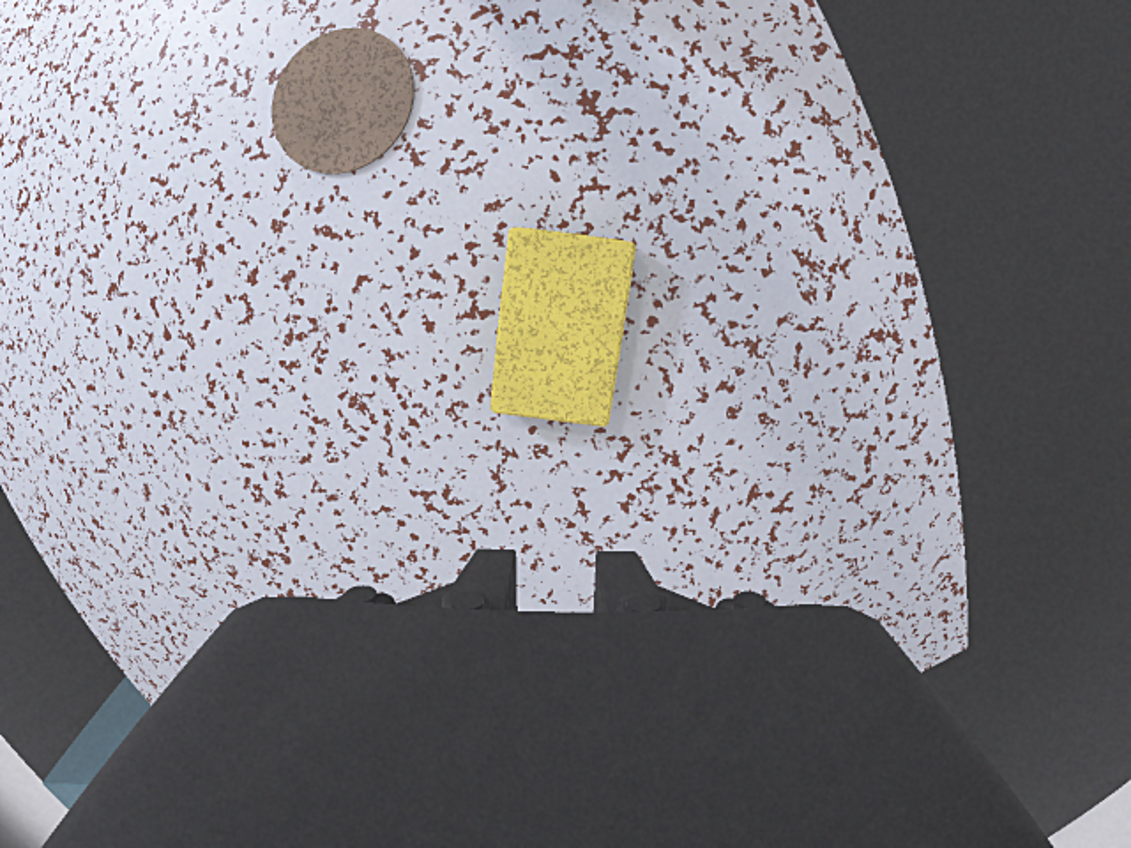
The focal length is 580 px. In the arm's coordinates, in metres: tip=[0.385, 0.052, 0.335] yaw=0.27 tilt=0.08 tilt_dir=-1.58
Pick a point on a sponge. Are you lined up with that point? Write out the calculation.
Sponge: pixel (561, 325)
Going straight down, the gripper lands at: (569, 335)
Gap right in the picture: about -0.005 m
Gap up in the picture: about 0.005 m
Picture right, in the arm's axes = (cos(yaw), sin(yaw)) = (cos(0.27), sin(0.27)) = (0.964, 0.267)
Picture up, in the arm's axes = (-sin(yaw), cos(yaw)) = (-0.267, 0.964)
Move = gap right * picture right + gap up * picture up = -0.005 * (0.964, 0.267) + 0.005 * (-0.267, 0.964) = (-0.006, 0.003) m
Goal = tip + move = (0.385, 0.052) + (-0.006, 0.003) = (0.379, 0.055) m
Distance to move = sqrt((-0.006)^2 + 0.003^2) = 0.007 m
Lined up (within 0.02 m)? 0.007 < 0.02, so yes
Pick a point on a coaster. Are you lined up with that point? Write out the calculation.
Coaster: pixel (343, 101)
Going straight down, the gripper lands at: (569, 335)
Gap right in the picture: about -0.141 m
Gap up in the picture: about 0.145 m
Picture right, in the arm's axes = (cos(yaw), sin(yaw)) = (cos(0.27), sin(0.27)) = (0.964, 0.267)
Picture up, in the arm's axes = (-sin(yaw), cos(yaw)) = (-0.267, 0.964)
Move = gap right * picture right + gap up * picture up = -0.141 * (0.964, 0.267) + 0.145 * (-0.267, 0.964) = (-0.175, 0.102) m
Goal = tip + move = (0.385, 0.052) + (-0.175, 0.102) = (0.210, 0.154) m
Distance to move = sqrt((-0.175)^2 + 0.102^2) = 0.203 m
Lined up (within 0.02 m)? 0.203 >= 0.02, so no
